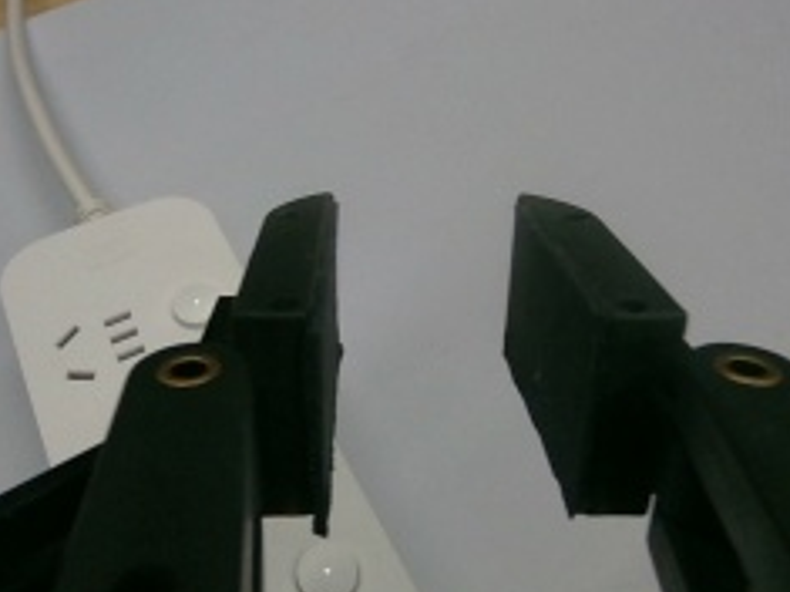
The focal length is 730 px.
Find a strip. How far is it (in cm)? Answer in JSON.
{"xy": [102, 327], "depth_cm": 20.4}
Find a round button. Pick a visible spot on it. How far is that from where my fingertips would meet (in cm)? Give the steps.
Where the fingertips would meet: at (405, 258), depth: about 10.8 cm
Round button: at (327, 576), depth: about 16.4 cm
Forward = object depth - fingertip depth = 16.4 - 10.8 = 5.6 cm
Right of the fingertips: about -1.5 cm
Down from the fingertips: about 6.9 cm
Total distance = sqrt(forward^2 + right^2 + down^2) = sqrt(5.6^2 + (-1.5)^2 + 6.9^2) = 9.0 cm
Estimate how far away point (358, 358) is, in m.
0.24
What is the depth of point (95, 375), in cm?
19.5
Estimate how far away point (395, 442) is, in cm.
22.4
